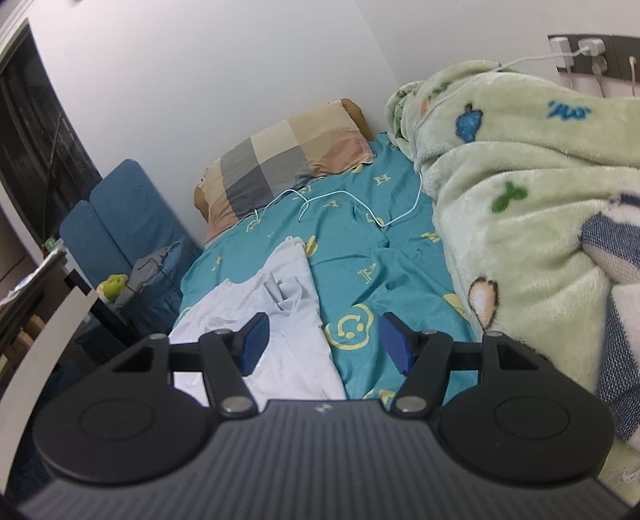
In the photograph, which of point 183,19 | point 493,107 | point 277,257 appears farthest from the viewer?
point 183,19

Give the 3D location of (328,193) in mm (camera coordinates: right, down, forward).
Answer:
(11, -166, 896)

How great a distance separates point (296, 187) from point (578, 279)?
3.197 ft

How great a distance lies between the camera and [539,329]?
0.16m

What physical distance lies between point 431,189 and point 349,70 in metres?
1.09

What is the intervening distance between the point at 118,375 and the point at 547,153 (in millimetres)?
363

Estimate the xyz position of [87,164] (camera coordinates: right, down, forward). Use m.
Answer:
(-1.351, -0.476, 1.238)

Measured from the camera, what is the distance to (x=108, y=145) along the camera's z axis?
3.904 ft

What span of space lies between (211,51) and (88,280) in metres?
1.40

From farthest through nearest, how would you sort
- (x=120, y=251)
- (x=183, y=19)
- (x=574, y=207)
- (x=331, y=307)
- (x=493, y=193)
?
1. (x=120, y=251)
2. (x=183, y=19)
3. (x=331, y=307)
4. (x=493, y=193)
5. (x=574, y=207)

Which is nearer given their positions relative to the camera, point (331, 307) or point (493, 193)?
point (493, 193)

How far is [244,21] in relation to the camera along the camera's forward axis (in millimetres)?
1051

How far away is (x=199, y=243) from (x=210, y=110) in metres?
0.71

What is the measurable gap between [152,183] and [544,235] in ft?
5.22

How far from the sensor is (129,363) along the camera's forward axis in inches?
2.67

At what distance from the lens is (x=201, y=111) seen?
3.986 feet

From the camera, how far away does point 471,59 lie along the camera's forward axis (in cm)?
69.2

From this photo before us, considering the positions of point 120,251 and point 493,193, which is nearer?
point 493,193

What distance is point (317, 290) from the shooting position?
1.744 ft

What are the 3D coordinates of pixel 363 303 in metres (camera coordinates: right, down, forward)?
(0.057, 0.083, 0.441)

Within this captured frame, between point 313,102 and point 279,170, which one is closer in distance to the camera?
point 279,170

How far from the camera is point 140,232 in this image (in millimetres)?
1343

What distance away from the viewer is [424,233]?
1.744ft
